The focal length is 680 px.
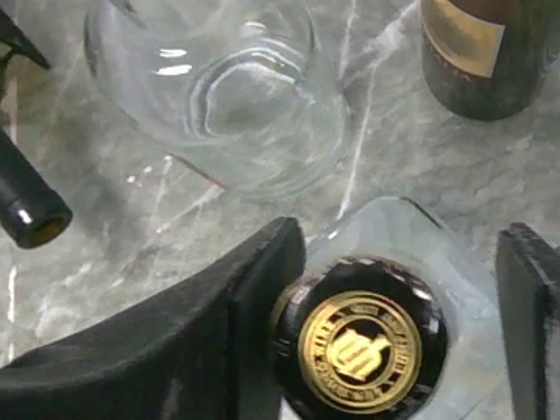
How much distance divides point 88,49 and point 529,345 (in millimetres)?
233

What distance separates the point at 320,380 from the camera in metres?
0.107

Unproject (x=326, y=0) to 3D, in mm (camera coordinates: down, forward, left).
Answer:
(-130, 416, -29)

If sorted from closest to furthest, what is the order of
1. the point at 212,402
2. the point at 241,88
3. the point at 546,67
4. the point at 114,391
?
the point at 114,391
the point at 212,402
the point at 241,88
the point at 546,67

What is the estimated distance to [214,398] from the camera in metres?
0.089

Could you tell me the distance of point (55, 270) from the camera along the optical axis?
422 millimetres

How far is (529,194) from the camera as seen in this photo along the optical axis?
373mm

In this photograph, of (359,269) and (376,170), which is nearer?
(359,269)

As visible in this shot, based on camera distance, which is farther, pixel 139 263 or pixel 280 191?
pixel 139 263

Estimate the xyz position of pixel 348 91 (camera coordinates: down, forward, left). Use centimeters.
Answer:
(-7.1, 40.4, -4.1)

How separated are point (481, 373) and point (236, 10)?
23.2cm

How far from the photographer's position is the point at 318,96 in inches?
12.17

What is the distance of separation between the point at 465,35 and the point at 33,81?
0.286m

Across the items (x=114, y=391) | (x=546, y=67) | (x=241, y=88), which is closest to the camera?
(x=114, y=391)

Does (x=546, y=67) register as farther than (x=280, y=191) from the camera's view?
No

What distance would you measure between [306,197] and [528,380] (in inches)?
12.24

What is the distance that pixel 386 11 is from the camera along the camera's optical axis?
1.337ft

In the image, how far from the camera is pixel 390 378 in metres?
0.105

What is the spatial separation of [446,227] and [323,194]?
0.074 m

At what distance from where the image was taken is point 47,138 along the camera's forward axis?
437mm

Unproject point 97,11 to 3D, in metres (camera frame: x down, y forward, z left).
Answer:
(-0.073, 0.261, 0.065)

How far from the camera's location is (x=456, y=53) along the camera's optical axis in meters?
0.291

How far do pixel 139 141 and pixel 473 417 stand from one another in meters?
0.249
